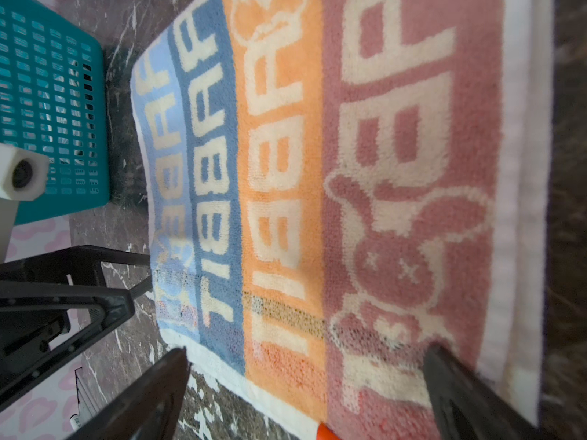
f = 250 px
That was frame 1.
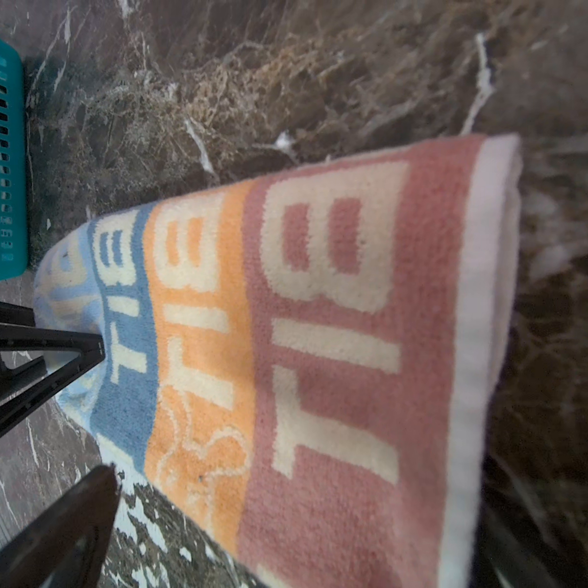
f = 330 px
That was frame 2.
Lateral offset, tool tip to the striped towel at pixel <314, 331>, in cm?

right by 1.3

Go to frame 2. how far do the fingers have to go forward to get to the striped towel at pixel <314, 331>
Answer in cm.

2.1

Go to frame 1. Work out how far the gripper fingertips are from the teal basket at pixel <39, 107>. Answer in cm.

36.4

